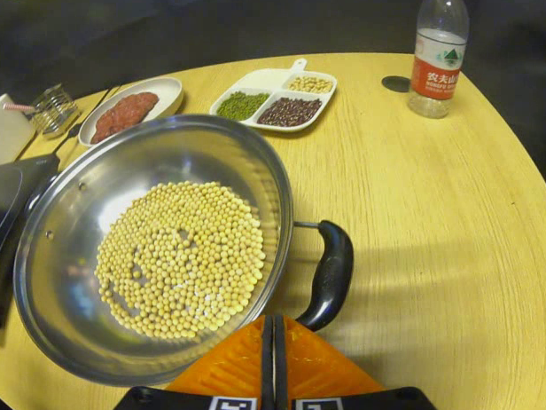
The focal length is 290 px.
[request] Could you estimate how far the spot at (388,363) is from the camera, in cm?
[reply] The depth is 16.3 centimetres.
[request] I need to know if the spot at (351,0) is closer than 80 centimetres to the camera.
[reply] yes
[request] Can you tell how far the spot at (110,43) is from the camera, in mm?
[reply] I'd estimate 491 millimetres.
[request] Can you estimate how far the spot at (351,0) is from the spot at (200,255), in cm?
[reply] roughly 54.8 centimetres
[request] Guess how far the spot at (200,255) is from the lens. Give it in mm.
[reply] Somewhere near 238 millimetres.
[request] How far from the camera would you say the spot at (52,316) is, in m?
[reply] The spot at (52,316) sits about 0.185 metres away.
